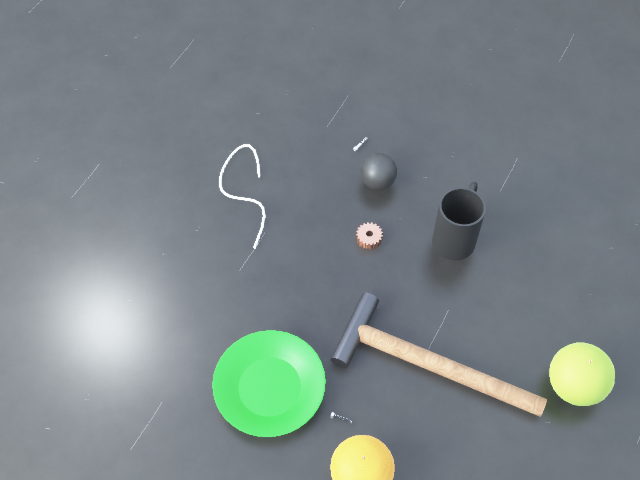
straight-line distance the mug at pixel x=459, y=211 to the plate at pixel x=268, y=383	0.38 m.
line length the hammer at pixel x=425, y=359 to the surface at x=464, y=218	0.24 m.
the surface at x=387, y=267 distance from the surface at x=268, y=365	0.23 m.
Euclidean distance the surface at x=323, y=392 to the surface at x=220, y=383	0.14 m.
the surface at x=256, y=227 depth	1.30 m.
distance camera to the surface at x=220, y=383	1.15 m.
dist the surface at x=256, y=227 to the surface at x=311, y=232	0.08 m.
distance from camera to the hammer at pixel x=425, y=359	1.16 m.
